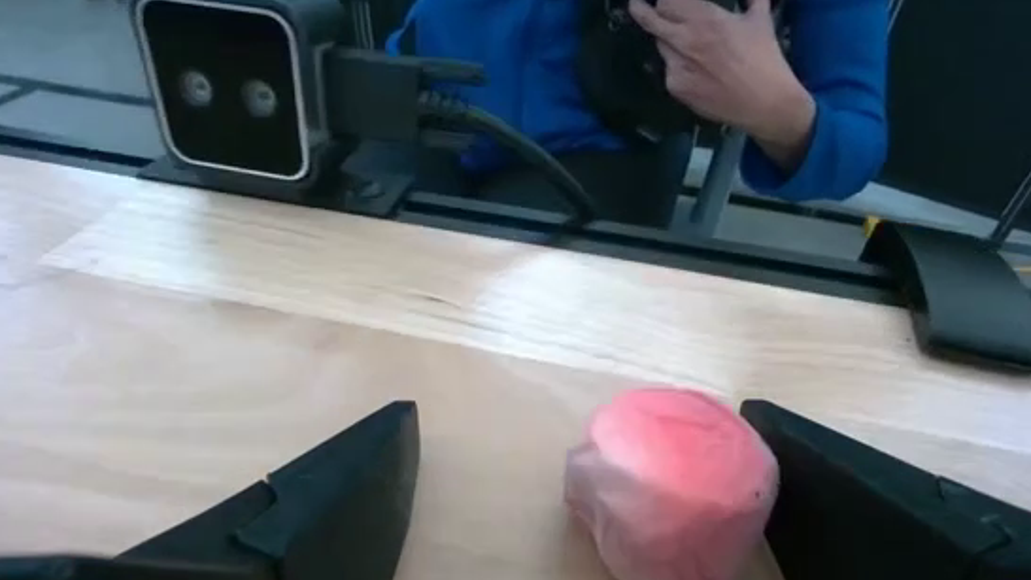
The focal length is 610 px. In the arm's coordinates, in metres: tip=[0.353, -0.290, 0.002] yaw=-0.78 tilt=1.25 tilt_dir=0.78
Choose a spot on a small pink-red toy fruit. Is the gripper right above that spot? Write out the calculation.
Small pink-red toy fruit: pixel (675, 492)
Going straight down, the gripper lands at: (579, 454)
Gap right in the picture ≈ 0.009 m
Gap up in the picture ≈ -0.025 m
Picture right, in the arm's axes = (cos(yaw), sin(yaw)) = (cos(-0.78), sin(-0.78)) = (0.711, -0.703)
Picture up, in the arm's axes = (-sin(yaw), cos(yaw)) = (0.703, 0.711)
Move = gap right × picture right + gap up × picture up = 0.009 × (0.711, -0.703) + (-0.025) × (0.703, 0.711) = (-0.011, -0.024) m
Goal = tip + move = (0.353, -0.290) + (-0.011, -0.024) = (0.342, -0.314) m
Length of the move = √((-0.011)² + (-0.024)²) = 0.026 m
Lined up (within 0.02 m)? 0.026 ≥ 0.02, so no
